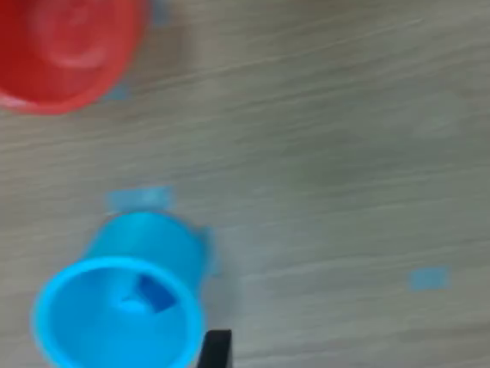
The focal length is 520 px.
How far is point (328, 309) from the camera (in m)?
0.407
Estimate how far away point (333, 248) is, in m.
0.386
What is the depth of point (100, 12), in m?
0.314
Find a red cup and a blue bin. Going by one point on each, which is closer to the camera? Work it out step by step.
Red cup: at (73, 10), depth ≈ 31.4 cm
Blue bin: at (121, 308), depth ≈ 39.5 cm
Comparison: 31.4 < 39.5
Closer: red cup
